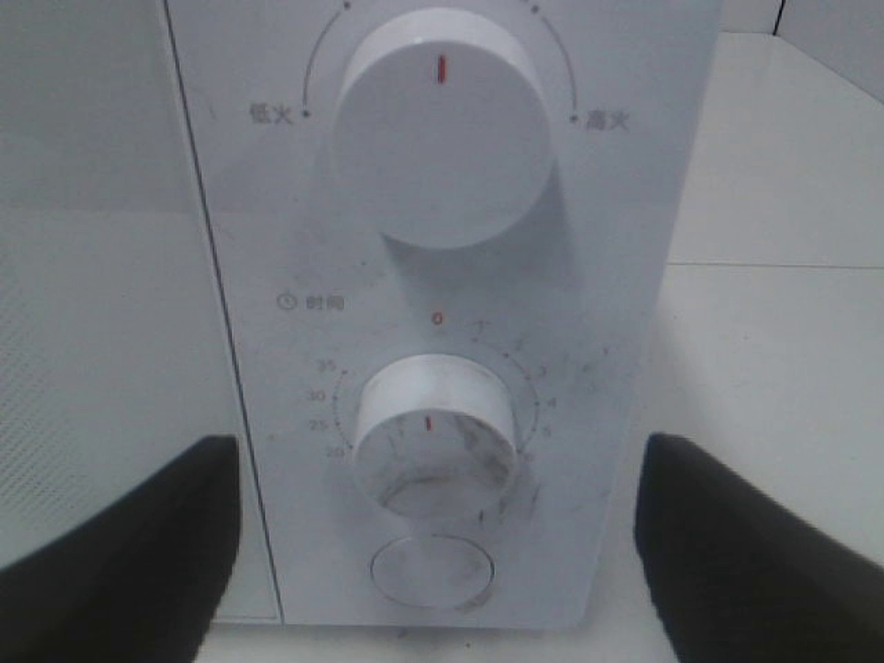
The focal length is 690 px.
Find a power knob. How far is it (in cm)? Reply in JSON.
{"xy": [442, 125], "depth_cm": 10.9}
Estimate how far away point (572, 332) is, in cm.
15.2
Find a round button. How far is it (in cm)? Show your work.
Location: (431, 569)
Edge pixels: (370, 566), (491, 577)
Apparent size = √((491 - 370)² + (577 - 566)²) = 121 px
Real size ≈ 3.6 cm
Distance = focal length × real size / apparent size = 690 × 3.6 / 121 = 20.5 cm
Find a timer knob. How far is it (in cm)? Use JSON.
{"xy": [439, 435], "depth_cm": 14.7}
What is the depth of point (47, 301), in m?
0.150
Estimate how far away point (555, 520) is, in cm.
18.8
